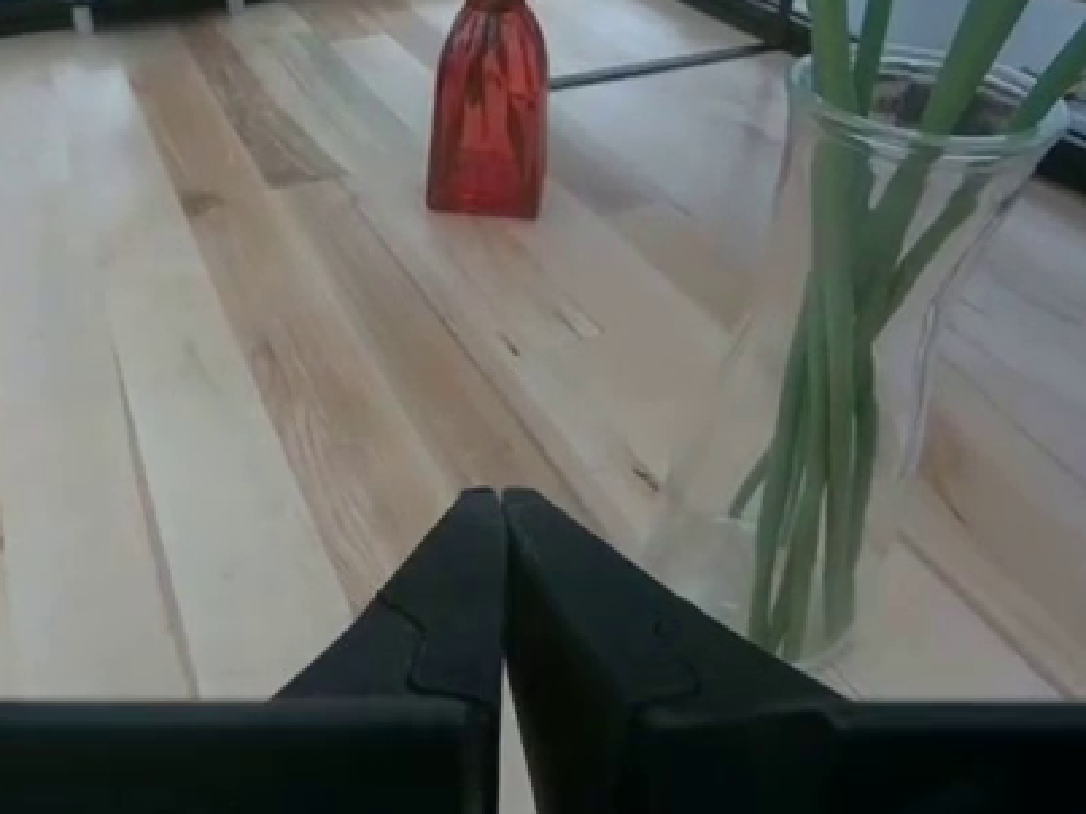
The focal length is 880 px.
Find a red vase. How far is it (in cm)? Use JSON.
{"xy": [494, 68], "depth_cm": 36.0}
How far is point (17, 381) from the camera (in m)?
0.314
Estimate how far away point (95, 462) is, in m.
0.283
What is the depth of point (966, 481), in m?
0.275
